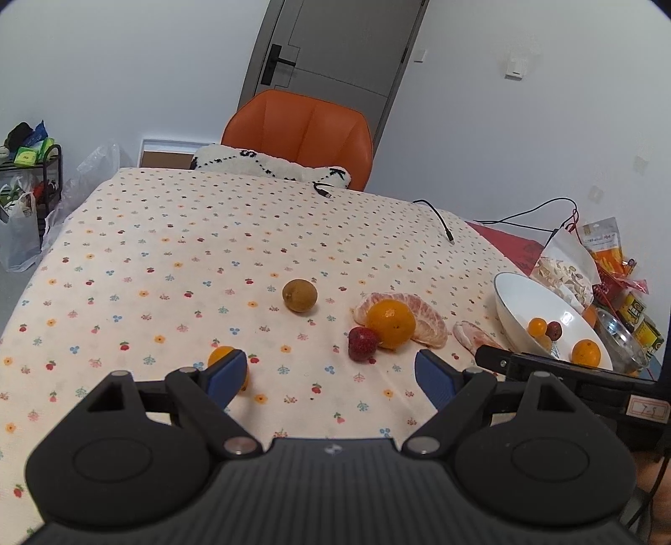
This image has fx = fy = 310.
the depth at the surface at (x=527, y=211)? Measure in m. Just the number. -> 0.972
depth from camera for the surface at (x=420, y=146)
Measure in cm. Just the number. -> 150.4
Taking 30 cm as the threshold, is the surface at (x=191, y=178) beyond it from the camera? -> yes
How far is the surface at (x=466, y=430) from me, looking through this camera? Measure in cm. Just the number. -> 6.7
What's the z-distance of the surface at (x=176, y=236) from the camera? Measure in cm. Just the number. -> 29.4
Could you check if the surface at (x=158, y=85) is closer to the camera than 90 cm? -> no
